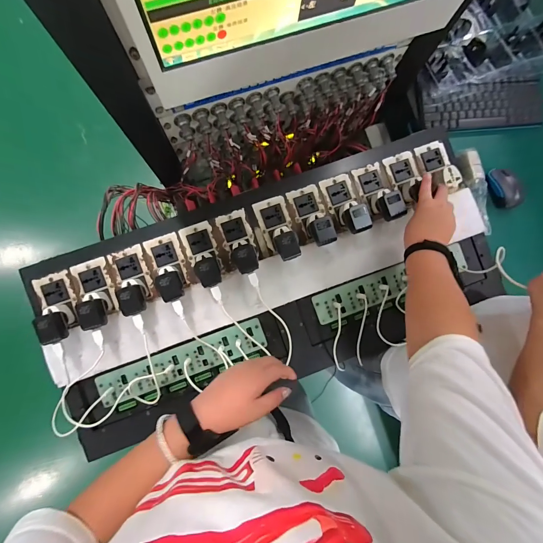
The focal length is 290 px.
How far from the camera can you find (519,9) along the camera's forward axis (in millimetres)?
678

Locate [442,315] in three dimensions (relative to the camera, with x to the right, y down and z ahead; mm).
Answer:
(221, 56, 373)

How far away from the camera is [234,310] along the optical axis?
559 millimetres

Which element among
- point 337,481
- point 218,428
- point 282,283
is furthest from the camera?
point 282,283

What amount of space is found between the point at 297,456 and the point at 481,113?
78.9 cm

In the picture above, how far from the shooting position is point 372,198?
1.909 feet

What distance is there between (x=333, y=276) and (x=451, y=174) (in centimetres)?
30.3

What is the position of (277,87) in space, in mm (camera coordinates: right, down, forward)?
(10, -335, 529)

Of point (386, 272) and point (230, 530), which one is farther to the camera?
point (386, 272)

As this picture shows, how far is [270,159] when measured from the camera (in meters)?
0.67

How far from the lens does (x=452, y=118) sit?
0.65m

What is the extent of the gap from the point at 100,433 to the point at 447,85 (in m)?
1.02

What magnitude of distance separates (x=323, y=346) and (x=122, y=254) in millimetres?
427

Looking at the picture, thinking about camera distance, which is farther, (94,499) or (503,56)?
(503,56)

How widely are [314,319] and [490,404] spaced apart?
0.34 m

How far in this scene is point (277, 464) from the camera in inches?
11.61

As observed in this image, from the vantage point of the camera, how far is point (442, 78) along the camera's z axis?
63.8 cm

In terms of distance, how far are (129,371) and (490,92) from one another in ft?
3.21

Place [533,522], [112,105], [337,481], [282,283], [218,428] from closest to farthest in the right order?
[533,522] → [337,481] → [218,428] → [112,105] → [282,283]

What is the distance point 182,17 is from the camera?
29.5 centimetres

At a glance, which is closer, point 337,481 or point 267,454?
point 337,481

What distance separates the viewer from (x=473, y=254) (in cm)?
59.0

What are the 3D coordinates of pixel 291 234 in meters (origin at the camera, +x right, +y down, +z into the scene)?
(0.037, -0.069, 0.532)
